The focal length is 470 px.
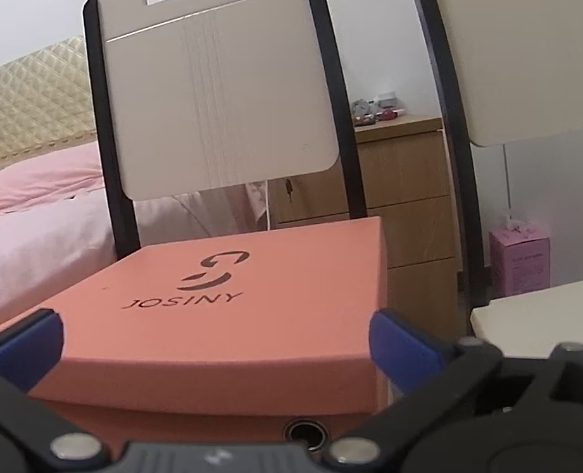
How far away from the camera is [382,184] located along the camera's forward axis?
1019 millimetres

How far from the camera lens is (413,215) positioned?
1.036 metres

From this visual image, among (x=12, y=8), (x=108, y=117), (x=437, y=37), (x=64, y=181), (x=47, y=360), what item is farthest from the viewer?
(x=12, y=8)

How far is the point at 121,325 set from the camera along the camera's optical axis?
308mm

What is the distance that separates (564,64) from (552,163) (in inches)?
24.47

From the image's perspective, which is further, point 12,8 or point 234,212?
point 12,8

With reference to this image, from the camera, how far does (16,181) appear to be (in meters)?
1.055

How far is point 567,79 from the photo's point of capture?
1.607 ft

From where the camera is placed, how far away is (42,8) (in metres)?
1.399

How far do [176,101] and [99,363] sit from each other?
1.369 feet

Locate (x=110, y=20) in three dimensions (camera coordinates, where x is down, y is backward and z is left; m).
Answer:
(-0.305, -0.578, 0.248)

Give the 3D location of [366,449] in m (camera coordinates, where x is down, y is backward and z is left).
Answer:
(0.030, -0.061, -0.011)

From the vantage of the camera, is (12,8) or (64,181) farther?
(12,8)

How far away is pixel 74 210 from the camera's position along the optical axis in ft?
2.158

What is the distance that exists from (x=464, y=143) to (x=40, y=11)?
1587 millimetres

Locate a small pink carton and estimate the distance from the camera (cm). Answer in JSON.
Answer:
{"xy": [520, 259], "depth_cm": 113.7}

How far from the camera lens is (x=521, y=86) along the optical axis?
50.0 cm

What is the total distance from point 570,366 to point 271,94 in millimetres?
523
